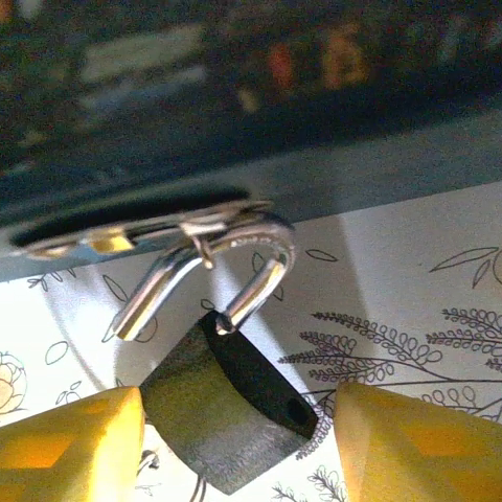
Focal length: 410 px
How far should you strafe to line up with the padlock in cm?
0.3 left
